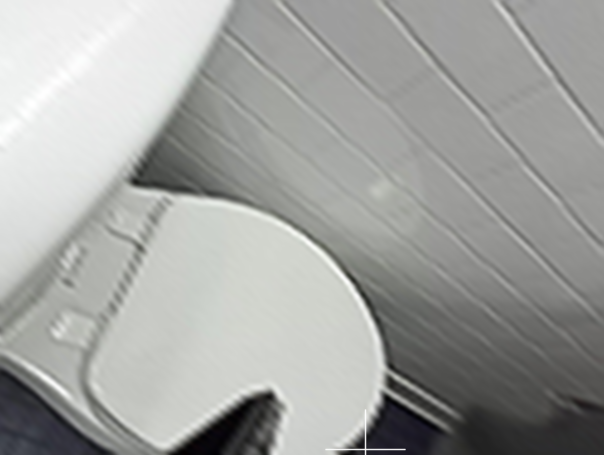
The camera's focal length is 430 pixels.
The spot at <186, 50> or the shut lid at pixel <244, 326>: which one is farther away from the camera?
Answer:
the shut lid at pixel <244, 326>
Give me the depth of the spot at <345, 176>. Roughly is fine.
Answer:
about 61 centimetres
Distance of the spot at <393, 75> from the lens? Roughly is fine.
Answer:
about 45 centimetres
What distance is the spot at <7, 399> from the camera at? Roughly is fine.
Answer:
about 82 centimetres
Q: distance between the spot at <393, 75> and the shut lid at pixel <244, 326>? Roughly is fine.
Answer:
about 37 centimetres
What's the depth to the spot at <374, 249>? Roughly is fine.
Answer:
about 74 centimetres
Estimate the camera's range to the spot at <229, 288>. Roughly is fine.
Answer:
about 60 centimetres
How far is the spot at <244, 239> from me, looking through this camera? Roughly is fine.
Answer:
about 63 centimetres
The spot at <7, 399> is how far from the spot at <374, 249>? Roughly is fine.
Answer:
about 73 centimetres
